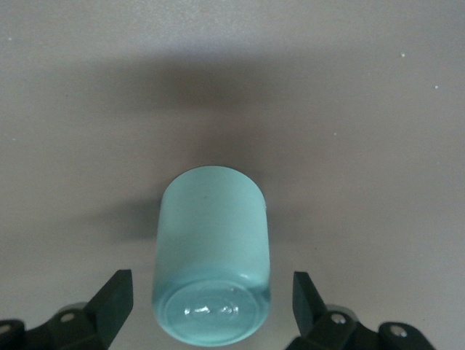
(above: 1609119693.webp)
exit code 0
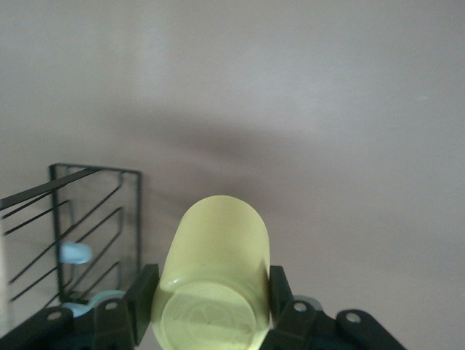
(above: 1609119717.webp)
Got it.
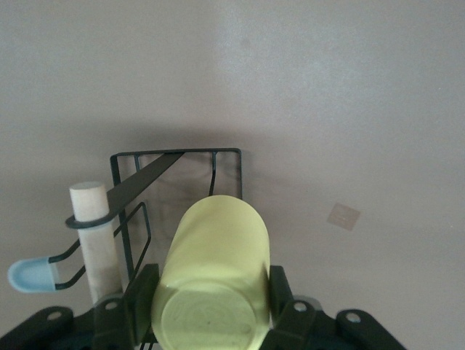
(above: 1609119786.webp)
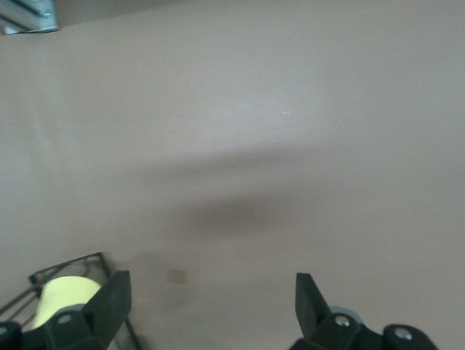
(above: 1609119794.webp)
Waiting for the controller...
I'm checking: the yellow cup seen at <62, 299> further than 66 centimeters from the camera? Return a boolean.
false

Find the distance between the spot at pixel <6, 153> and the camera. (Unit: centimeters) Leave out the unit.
45.6

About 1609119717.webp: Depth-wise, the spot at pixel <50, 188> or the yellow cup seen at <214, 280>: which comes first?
yellow cup seen at <214, 280>

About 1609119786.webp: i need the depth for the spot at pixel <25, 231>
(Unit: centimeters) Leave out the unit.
31.1

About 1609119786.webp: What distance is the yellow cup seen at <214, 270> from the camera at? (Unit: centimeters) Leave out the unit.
12.6

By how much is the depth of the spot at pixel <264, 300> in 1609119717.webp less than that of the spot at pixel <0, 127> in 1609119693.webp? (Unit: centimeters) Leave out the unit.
4.1

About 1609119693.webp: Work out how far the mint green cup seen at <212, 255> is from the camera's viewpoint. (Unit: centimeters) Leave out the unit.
12.5

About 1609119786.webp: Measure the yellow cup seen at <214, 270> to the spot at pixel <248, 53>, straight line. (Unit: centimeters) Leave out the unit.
20.8

